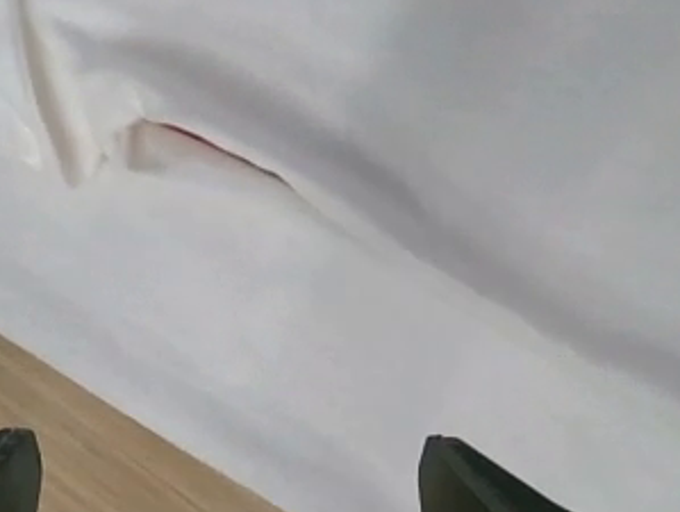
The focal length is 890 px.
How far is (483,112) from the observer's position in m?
0.264

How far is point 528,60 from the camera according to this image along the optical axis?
25.4 cm

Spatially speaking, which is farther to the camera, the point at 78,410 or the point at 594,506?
the point at 78,410

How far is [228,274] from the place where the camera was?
1.016 ft

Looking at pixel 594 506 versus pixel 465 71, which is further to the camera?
pixel 594 506

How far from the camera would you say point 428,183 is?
10.92 inches

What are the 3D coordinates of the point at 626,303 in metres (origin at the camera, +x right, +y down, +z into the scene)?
(0.084, 0.015, 0.272)

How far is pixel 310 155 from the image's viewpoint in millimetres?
287

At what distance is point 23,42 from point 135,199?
65 mm

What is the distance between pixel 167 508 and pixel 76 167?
0.463 ft

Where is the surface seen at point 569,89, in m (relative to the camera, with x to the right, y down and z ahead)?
(0.061, -0.044, 0.255)

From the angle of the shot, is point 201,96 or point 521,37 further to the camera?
point 201,96

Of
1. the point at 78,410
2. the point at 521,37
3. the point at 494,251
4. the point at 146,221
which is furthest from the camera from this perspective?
the point at 78,410

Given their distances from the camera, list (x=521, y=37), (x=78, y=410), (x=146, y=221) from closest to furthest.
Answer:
(x=521, y=37) → (x=146, y=221) → (x=78, y=410)

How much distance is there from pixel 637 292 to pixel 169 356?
162 millimetres

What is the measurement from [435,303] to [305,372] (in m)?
0.054

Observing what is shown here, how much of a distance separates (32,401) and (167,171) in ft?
0.400

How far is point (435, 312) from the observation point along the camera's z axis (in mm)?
291

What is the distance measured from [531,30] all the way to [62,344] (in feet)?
0.674

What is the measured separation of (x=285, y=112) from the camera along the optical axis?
285 millimetres

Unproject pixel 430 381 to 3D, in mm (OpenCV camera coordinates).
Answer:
(30, 42, 298)

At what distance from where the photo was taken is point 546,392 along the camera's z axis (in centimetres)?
28.8

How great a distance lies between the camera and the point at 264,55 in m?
0.279
